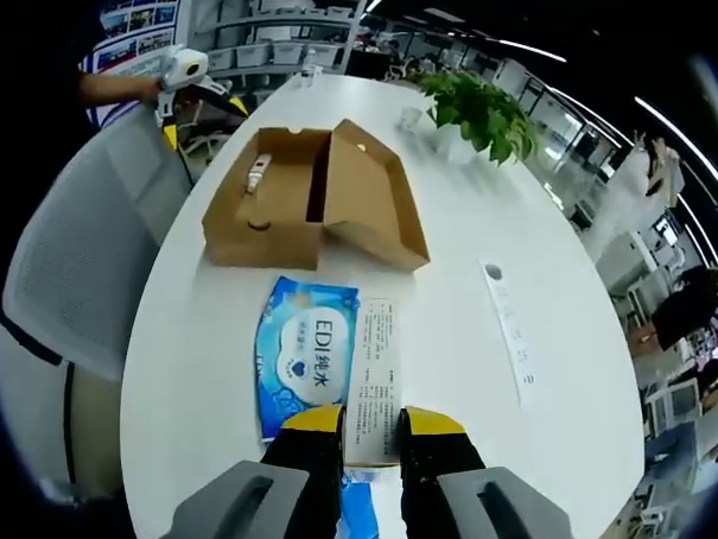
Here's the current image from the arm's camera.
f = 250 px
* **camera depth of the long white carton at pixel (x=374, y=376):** 13 cm
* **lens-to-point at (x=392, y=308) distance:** 17 cm
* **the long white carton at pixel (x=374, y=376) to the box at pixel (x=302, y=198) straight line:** 38 cm
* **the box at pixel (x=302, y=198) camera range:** 44 cm
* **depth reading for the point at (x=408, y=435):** 8 cm
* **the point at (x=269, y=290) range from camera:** 32 cm
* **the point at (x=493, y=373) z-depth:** 31 cm
